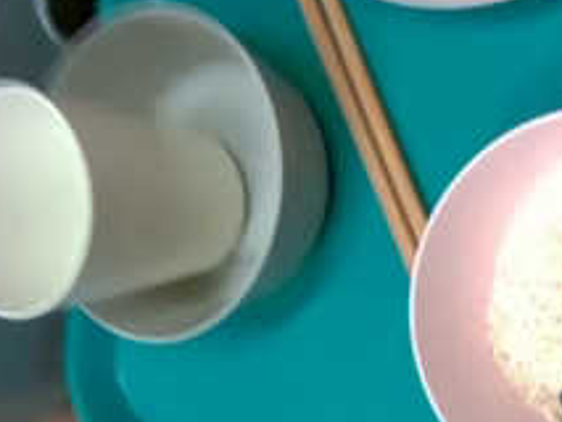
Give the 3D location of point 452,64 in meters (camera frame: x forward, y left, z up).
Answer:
(0.306, -0.062, 0.053)

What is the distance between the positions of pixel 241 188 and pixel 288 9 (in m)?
0.073

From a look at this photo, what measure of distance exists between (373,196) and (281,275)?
0.045m

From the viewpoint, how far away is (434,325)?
0.262 metres

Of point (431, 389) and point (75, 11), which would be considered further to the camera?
point (75, 11)

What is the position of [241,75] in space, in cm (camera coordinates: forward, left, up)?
(34.8, 1.3, 5.2)

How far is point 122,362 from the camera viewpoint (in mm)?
402

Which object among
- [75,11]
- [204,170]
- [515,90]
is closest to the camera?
[515,90]

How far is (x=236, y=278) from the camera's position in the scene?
1.136 feet

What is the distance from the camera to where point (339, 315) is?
334 mm

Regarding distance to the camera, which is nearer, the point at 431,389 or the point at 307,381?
the point at 431,389

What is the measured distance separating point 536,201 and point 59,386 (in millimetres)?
249

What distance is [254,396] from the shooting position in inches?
14.13

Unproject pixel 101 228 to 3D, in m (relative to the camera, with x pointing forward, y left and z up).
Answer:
(0.287, 0.054, -0.006)

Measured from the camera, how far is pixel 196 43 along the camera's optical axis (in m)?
0.338

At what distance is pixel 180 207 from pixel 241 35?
8.4cm

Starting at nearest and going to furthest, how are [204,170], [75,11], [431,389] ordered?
[431,389] → [204,170] → [75,11]

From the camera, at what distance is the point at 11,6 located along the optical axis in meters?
0.382

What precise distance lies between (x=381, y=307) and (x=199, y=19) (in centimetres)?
12.0

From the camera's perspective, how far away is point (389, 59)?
1.056 ft

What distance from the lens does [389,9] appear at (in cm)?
32.2

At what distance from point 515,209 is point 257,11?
5.86 inches

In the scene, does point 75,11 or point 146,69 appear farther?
point 75,11
